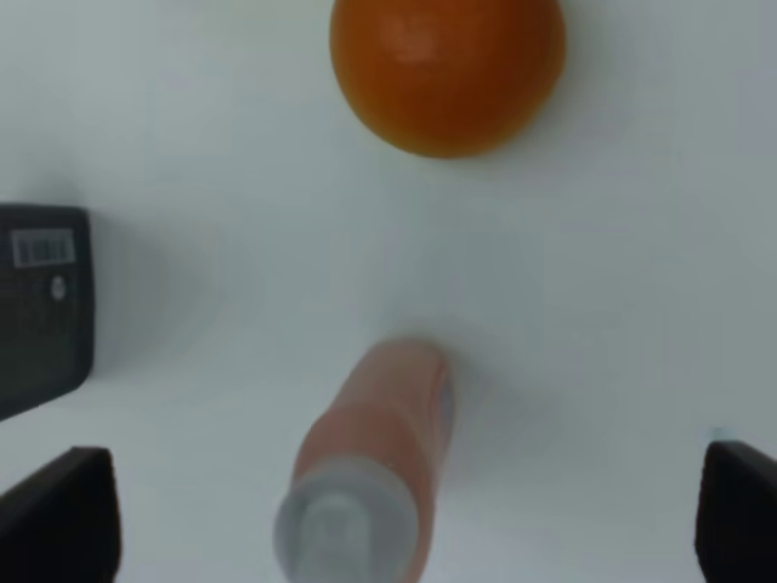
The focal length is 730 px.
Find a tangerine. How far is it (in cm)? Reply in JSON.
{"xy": [443, 78], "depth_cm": 19.3}
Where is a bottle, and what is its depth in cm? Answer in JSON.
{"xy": [355, 519], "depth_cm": 14.1}
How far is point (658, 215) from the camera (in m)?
0.237
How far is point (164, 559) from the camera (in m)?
0.264
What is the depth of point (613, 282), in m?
0.241
